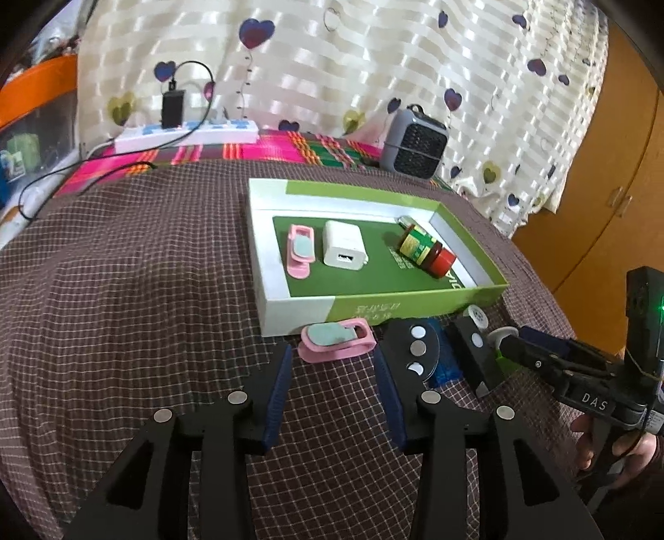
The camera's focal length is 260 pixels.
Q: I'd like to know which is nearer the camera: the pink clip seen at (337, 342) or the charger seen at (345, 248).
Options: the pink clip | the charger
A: the pink clip
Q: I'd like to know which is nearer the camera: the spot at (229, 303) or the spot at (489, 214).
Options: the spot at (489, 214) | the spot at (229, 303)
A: the spot at (229, 303)
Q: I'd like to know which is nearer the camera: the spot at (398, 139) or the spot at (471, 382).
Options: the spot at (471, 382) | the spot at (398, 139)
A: the spot at (471, 382)
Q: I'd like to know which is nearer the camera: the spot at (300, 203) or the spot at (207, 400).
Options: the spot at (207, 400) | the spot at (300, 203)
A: the spot at (207, 400)
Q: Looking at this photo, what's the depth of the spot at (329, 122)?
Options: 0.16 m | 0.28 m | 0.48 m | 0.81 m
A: 0.48 m
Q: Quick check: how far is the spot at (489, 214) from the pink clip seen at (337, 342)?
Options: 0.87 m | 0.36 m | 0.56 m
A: 0.87 m
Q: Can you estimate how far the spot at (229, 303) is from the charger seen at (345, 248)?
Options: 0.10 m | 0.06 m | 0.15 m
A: 0.10 m
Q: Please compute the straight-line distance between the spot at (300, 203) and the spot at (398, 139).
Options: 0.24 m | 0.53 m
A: 0.24 m
